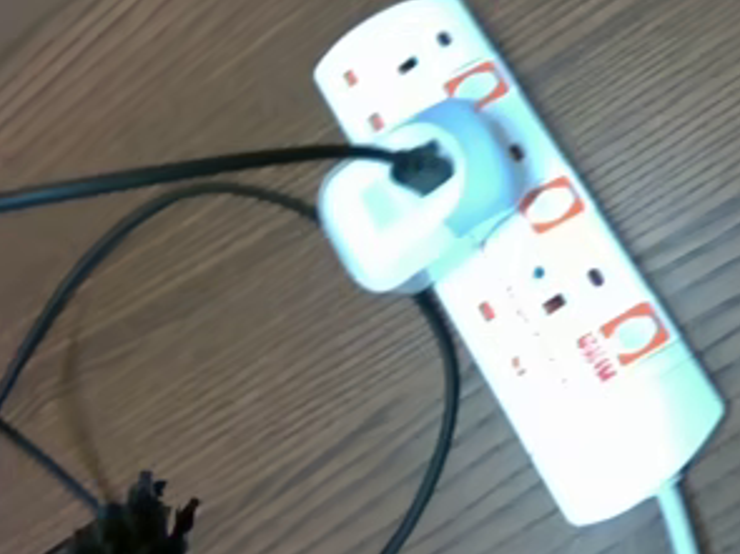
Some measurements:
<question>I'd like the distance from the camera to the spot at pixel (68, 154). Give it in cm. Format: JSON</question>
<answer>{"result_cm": 42.3}</answer>
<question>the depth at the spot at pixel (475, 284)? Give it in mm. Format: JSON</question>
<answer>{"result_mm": 298}</answer>
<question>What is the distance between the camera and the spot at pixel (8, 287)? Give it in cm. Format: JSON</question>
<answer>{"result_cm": 43.1}</answer>
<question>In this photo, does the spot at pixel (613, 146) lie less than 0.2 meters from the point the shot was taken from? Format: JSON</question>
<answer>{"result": false}</answer>
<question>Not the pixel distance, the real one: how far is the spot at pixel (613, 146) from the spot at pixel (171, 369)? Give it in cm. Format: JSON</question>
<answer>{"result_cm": 21.9}</answer>
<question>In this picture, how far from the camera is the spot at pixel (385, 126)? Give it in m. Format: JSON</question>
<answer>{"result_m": 0.320}</answer>
